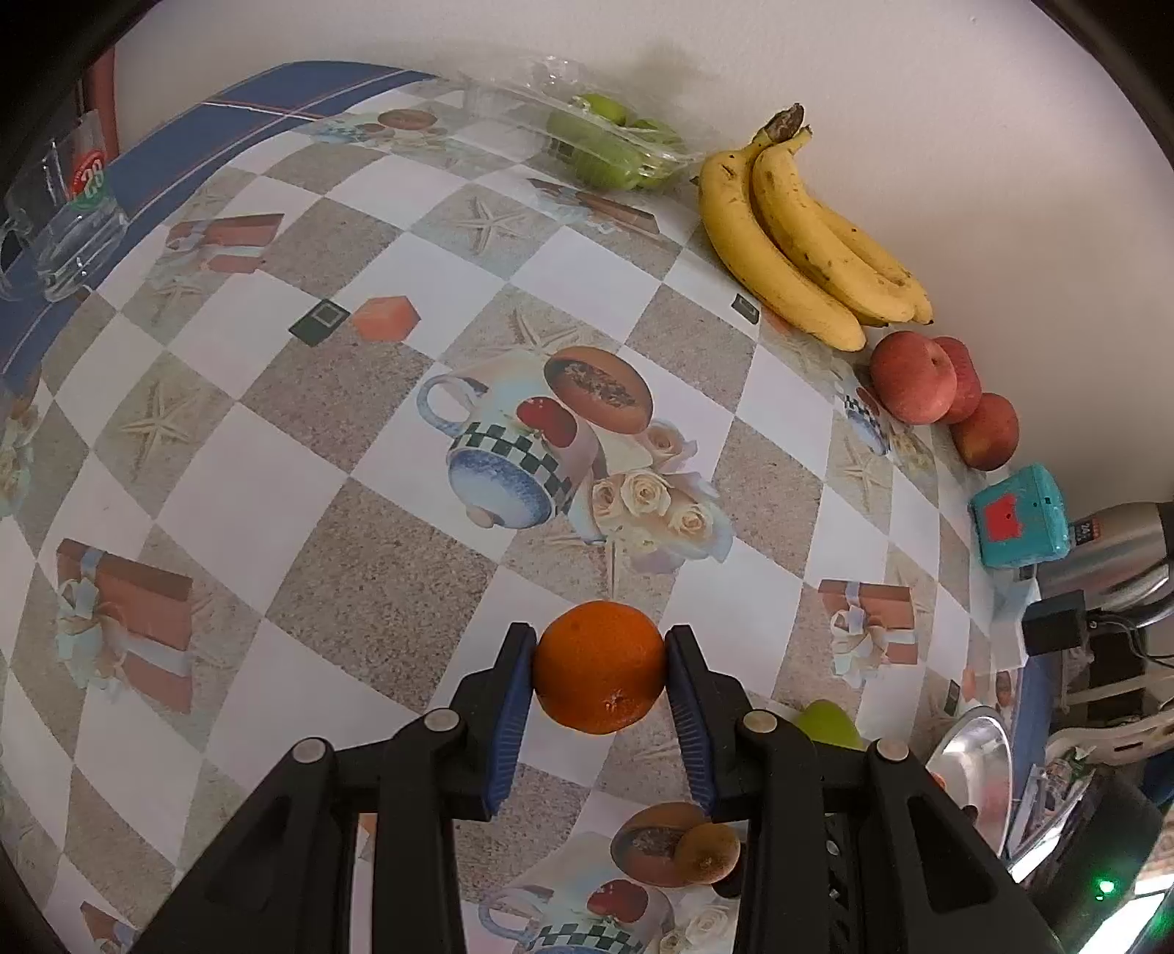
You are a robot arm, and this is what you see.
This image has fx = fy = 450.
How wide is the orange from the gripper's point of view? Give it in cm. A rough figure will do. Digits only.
4
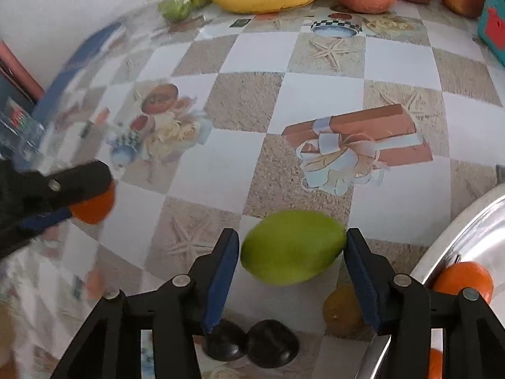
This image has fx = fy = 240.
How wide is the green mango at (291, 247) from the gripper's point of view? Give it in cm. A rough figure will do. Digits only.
5
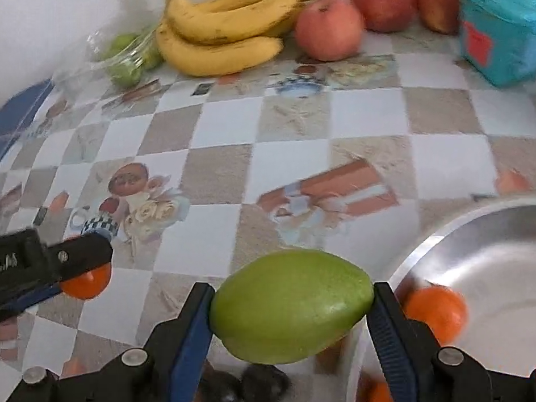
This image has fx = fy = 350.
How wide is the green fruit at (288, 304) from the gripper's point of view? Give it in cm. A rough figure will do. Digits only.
5
